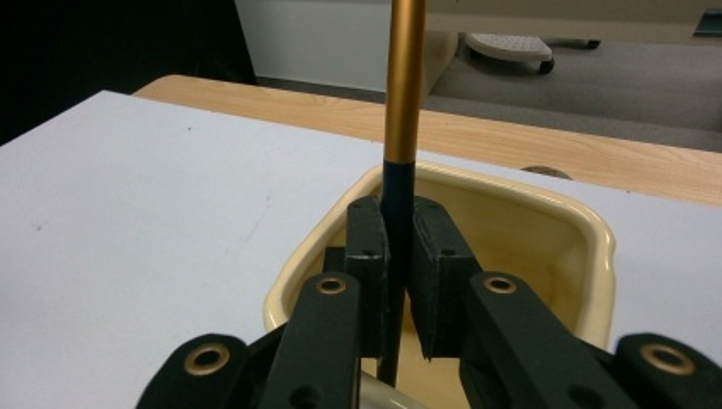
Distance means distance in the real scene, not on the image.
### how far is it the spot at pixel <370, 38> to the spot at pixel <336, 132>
1.077 meters.

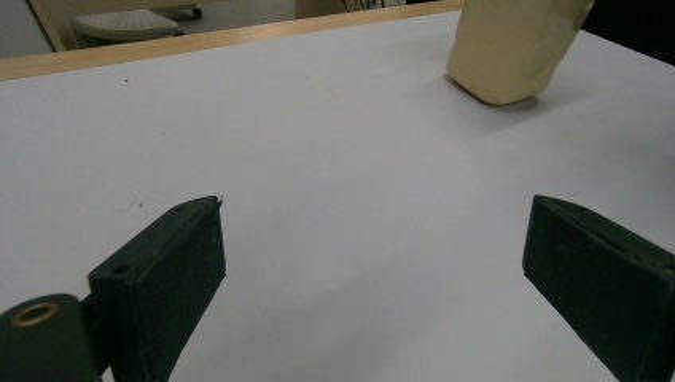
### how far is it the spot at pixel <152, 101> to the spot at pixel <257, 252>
0.182 meters.

